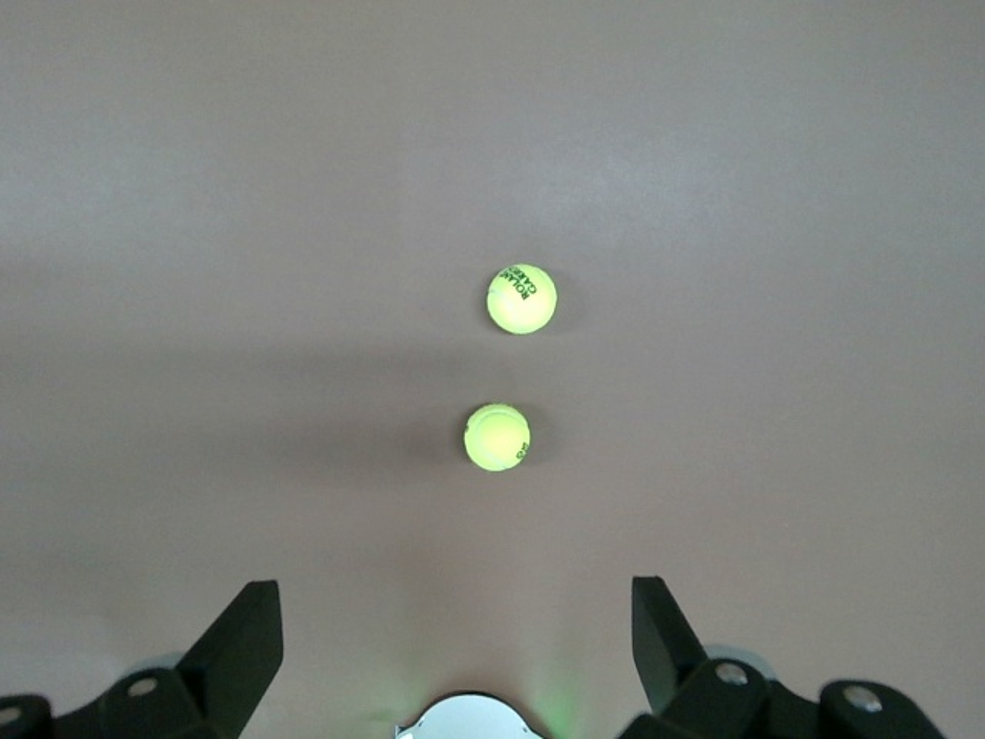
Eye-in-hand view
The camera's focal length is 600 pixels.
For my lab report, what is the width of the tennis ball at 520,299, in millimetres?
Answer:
Measured across, the tennis ball at 520,299 comes to 66 millimetres.
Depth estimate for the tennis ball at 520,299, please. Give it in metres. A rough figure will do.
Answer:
Along the camera's viewing axis, the tennis ball at 520,299 is 0.56 metres out.
